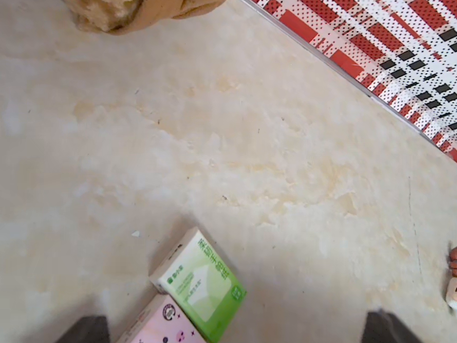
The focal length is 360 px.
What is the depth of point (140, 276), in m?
0.299
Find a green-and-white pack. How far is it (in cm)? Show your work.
Pixel: (193, 274)
Opposite edges: (171, 251), (232, 317)
Apparent size = sqrt((232 - 171)**2 + (317 - 251)**2) = 90 px
Physical size ~ 7.6 cm
Distance = focal length * physical size / apparent size = 360 * 7.6 / 90 = 30.4 cm
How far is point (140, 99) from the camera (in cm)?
35.0
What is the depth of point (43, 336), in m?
0.248
